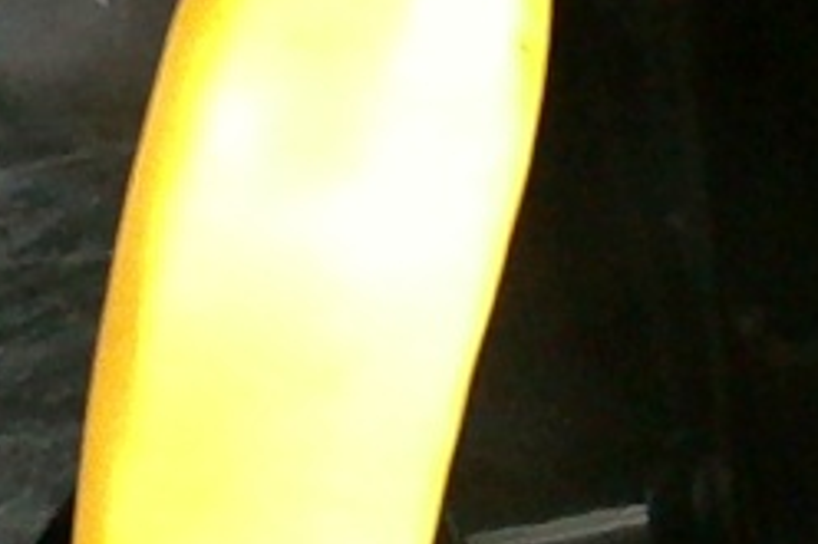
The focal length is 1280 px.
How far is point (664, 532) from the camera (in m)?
0.19
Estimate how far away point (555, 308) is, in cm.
18.7
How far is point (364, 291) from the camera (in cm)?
10.2
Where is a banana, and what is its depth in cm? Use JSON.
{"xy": [308, 206], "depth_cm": 10.0}
